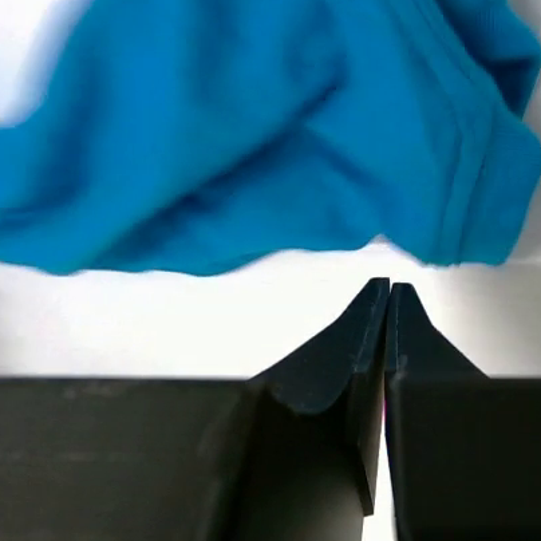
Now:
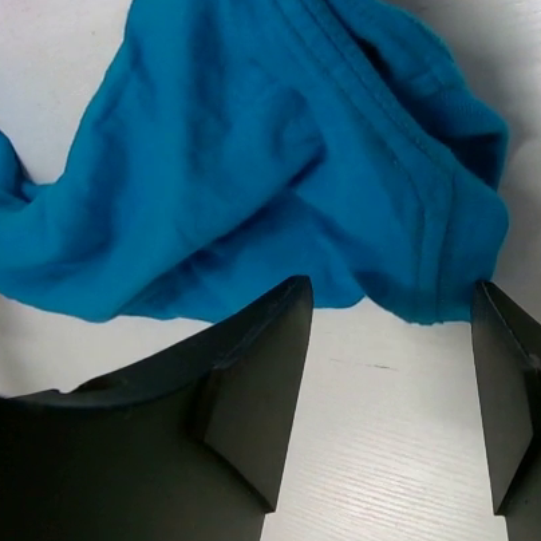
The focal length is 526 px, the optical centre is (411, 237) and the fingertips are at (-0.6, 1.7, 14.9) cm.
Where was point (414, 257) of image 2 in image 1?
[444, 193]
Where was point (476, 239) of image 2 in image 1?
[511, 175]
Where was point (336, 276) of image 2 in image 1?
[346, 217]
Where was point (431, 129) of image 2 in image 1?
[471, 49]
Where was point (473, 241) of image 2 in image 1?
[508, 178]
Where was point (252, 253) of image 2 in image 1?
[249, 194]
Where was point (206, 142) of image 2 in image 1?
[214, 63]
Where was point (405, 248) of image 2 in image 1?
[435, 183]
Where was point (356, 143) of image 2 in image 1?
[393, 64]
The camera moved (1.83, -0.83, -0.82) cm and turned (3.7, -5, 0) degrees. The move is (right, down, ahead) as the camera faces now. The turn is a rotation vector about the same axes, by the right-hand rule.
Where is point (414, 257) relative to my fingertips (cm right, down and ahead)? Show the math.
In image 1: (444, 193)
Lens distortion: small
Corrected for the turn = (444, 193) rotated by (-3.7, 5, 0) degrees = (490, 227)
Disparity in x = 490 - 414 = 76 px
Pixels from centre = 490 - 411 = 79 px
Depth = (focal length * move right - pixels from centre * move ahead) / disparity = (526 * 1.83 - 79 * (-0.82)) / 76 = (962.58 - (-64.78)) / 76 = 1027.36 / 76 = 13.5 cm
Right of the camera = (x - centre x) * depth / focal length = (414 - 411) * 13.5 / 526 = 0.1 cm
Down from the camera = (y - centre y) * depth / focal length = (257 - 237) * 13.5 / 526 = 0.5 cm
Offset = (right, down, depth) - fingertips = (0.1, 0.5, 13.5) - (-0.6, 1.7, 14.9) = (0.7, -1.2, -1.4) cm
If I closed now, would that point be between the fingertips? maybe
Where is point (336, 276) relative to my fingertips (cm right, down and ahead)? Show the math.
In image 1: (346, 217)
Lens distortion: small
Corrected for the turn = (346, 217) rotated by (-3.7, 5, 0) degrees = (392, 251)
Disparity in x = 392 - 336 = 56 px
Pixels from centre = 392 - 411 = -19 px
Depth = (focal length * move right - pixels from centre * move ahead) / disparity = (526 * 1.83 - (-19) * (-0.82)) / 56 = (962.58 - 15.58) / 56 = 947 / 56 = 16.9 cm
Right of the camera = (x - centre x) * depth / focal length = (336 - 411) * 16.9 / 526 = -2.4 cm
Down from the camera = (y - centre y) * depth / focal length = (276 - 237) * 16.9 / 526 = 1.3 cm
Offset = (right, down, depth) - fingertips = (-2.4, 1.3, 16.9) - (-0.6, 1.7, 14.9) = (-1.8, -0.4, 2.0) cm
If I closed now, would that point be between the fingertips? no
